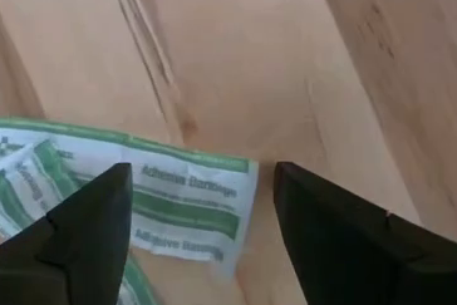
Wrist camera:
Input: What planar nudge makes the fingers point straight at the green-white strip packet at (x=28, y=182)?
A: right 6 centimetres and down 1 centimetre B: left 6 centimetres and down 1 centimetre
Output: B
Input: From the fingertips, how far forward (along the gripper axis) is the green-white strip packet at (x=28, y=182)?
A: 4 centimetres B: 2 centimetres
Output: B
